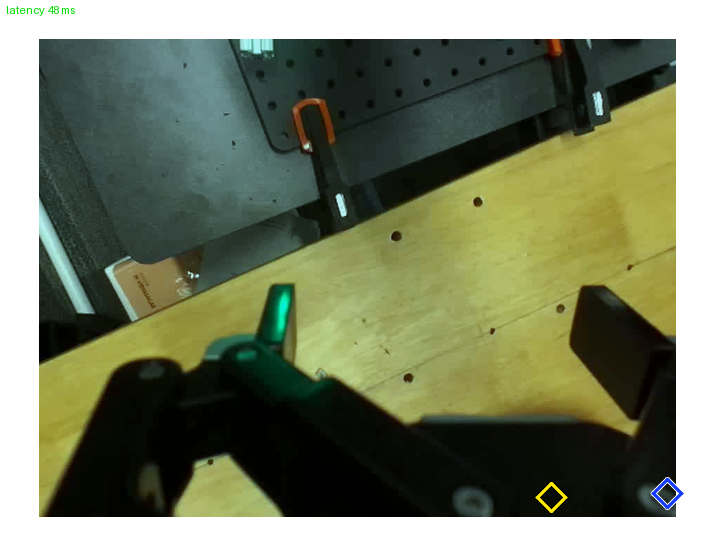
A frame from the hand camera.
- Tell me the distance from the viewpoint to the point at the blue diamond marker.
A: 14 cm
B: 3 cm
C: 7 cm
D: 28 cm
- C
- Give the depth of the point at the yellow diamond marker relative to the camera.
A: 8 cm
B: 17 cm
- A
